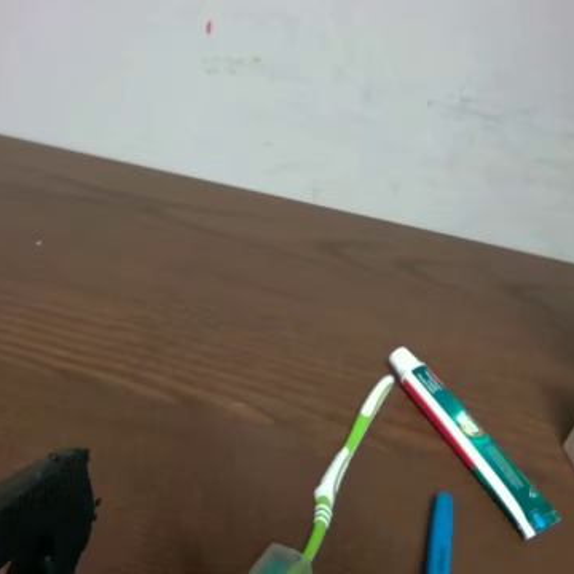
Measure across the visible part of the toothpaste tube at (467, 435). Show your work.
Actual size ≈ 14.3 cm
Endpoints: (398, 349), (544, 529)
Size in the image = √((544 - 398)² + (529 - 349)²) = 232 px
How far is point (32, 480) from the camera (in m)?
0.078
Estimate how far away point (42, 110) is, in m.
0.607
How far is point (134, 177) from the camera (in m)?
0.591
